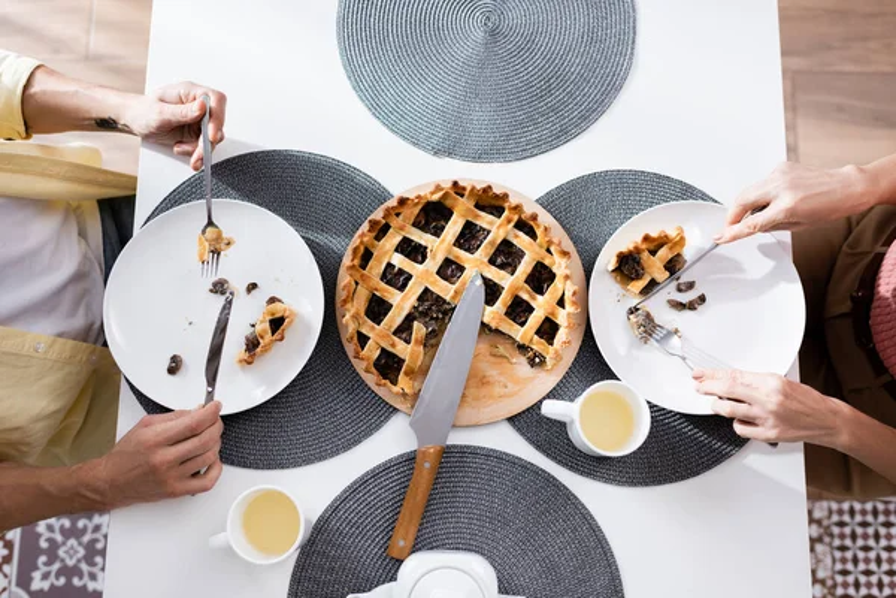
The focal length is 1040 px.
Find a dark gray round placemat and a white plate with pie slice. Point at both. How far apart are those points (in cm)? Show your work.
Dark gray round placemat: pixel (589, 368), depth: about 126.8 cm
White plate with pie slice: pixel (719, 325), depth: about 126.3 cm
Difference in the image plane: about 16.5 cm
Depth difference = 126.8 - 126.3 = 0.5 cm
Distance = sqrt(difference in the image plane^2 + depth difference^2) = sqrt(16.5^2 + 0.5^2) = 16.5 cm
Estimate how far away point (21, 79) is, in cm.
124.8
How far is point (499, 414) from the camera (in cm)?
124.5
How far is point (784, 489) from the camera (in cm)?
125.2
